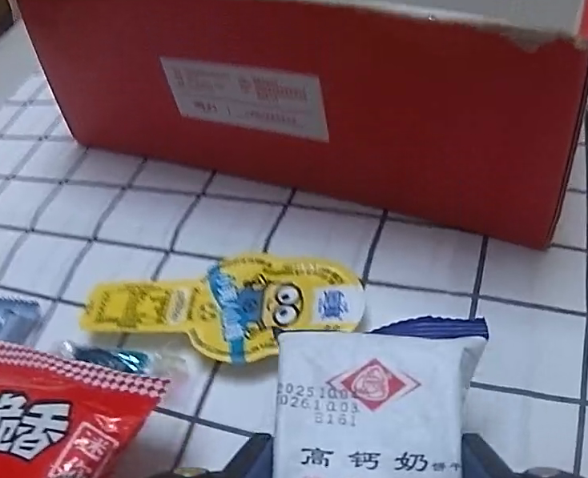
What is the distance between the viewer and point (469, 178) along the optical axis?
23.1 cm

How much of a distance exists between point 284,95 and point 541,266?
13.0cm

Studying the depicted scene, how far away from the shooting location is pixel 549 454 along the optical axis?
0.604 ft

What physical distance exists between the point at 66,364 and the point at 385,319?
12.3 cm

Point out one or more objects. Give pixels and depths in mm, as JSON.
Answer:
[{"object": "white milk packet", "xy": [367, 442], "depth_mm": 134}, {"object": "red cardboard box", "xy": [324, 104], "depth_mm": 236}]

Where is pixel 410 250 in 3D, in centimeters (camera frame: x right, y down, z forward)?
(5.0, 0.5, 25.5)

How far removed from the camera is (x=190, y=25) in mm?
234

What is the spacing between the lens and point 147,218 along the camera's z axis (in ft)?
0.98

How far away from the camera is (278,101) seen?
0.810 feet

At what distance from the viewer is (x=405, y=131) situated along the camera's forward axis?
0.23m

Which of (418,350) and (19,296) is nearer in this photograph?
(418,350)

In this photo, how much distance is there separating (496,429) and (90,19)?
9.79 inches

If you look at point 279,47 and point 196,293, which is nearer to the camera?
point 279,47

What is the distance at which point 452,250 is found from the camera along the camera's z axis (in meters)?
0.25

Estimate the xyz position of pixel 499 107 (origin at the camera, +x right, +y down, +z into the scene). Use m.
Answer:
(0.071, -0.047, 0.197)

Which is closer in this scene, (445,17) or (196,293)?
(445,17)

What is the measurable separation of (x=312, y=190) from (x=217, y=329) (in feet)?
0.29

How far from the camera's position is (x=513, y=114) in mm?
197
